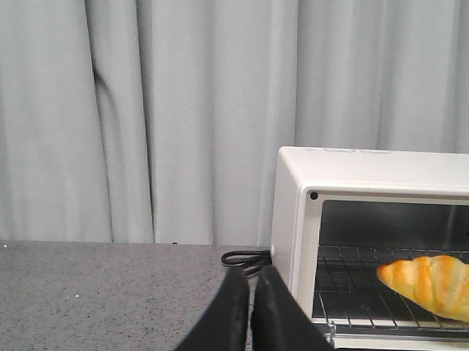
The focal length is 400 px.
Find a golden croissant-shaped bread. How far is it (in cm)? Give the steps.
Location: (454, 289)
Edge pixels: (438, 315), (460, 261)
Apparent size = sqrt((460 - 438)^2 + (315 - 261)^2) = 58 px
Actual size ≈ 6.1 cm
Distance = focal length * actual size / apparent size = 400 * 6.1 / 58 = 42.1 cm
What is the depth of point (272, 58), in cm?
65.5
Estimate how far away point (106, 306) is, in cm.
53.8
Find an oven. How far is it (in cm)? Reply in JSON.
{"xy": [429, 192], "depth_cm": 39.9}
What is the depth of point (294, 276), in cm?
42.1
